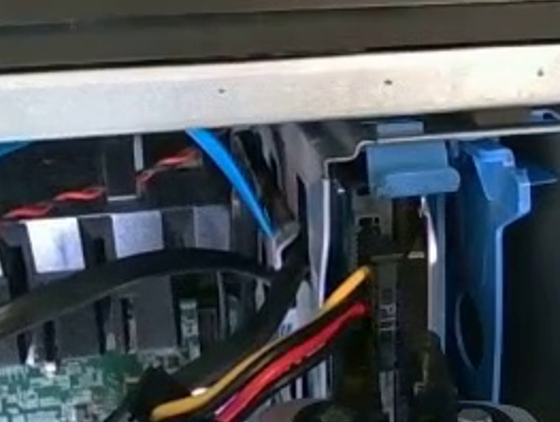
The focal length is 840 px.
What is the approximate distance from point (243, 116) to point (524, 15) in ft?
0.169

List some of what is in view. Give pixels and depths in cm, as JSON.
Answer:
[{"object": "disk", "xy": [392, 307], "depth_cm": 17.4}]

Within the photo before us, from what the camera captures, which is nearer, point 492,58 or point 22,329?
point 492,58

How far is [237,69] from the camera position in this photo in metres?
0.136

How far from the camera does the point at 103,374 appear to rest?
317 mm

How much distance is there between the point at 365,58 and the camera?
0.456 feet

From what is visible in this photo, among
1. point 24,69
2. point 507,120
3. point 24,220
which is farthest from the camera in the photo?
point 24,220

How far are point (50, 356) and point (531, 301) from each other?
5.21 inches

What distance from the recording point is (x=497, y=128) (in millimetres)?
161

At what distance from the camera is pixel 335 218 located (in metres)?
0.173

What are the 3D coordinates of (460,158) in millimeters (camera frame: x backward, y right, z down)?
(-196, 43, -12)

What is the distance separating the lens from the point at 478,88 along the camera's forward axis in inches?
5.64

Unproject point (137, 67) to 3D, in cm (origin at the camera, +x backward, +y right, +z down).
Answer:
(-13.4, -2.3, -2.3)

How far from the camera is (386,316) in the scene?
17.5 centimetres

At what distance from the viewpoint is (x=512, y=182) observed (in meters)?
0.177

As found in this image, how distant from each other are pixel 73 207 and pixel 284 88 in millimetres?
85

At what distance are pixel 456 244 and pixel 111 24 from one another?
0.120 m

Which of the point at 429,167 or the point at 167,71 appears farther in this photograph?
the point at 429,167
